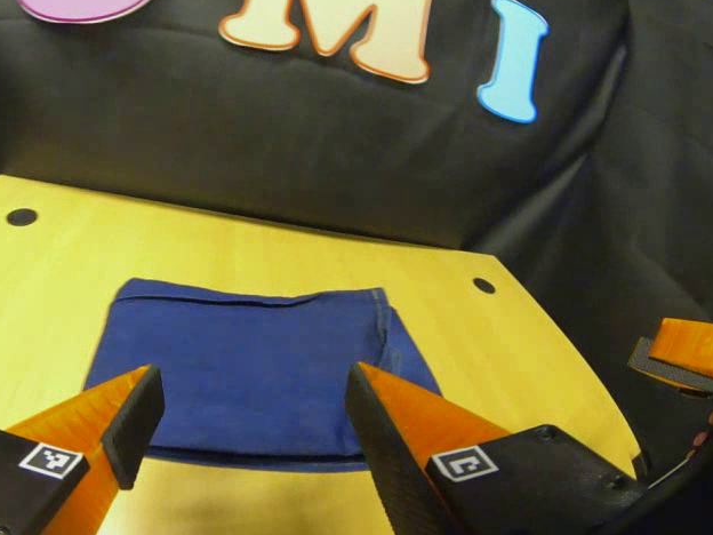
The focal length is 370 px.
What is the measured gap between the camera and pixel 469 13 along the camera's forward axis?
1.437ft

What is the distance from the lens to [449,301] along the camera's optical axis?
0.631 m

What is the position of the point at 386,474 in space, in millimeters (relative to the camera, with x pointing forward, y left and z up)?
(98, -14, -74)

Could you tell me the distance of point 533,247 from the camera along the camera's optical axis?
850 mm

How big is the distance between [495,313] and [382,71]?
50.3 cm

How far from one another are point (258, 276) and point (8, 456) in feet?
1.571

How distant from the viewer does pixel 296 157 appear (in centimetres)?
54.7

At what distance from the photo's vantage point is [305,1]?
1.235 ft

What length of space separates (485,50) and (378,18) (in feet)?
0.656

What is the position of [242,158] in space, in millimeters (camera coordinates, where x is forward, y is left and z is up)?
(525, 173, 194)

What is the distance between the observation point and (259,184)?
56.7 centimetres

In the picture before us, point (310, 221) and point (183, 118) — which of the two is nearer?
point (183, 118)

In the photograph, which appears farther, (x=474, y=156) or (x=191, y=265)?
(x=474, y=156)

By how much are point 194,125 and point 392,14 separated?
0.362m

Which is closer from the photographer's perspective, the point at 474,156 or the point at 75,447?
the point at 75,447

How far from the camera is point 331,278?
573 millimetres

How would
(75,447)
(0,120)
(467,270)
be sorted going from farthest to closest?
(467,270) → (0,120) → (75,447)

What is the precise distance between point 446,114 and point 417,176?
0.444ft

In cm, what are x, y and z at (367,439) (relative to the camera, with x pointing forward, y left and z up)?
(12.2, -0.8, -7.2)

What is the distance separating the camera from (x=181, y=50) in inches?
14.84

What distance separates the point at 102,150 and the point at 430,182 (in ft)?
1.885

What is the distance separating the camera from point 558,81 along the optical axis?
0.558 metres

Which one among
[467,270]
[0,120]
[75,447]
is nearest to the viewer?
[75,447]
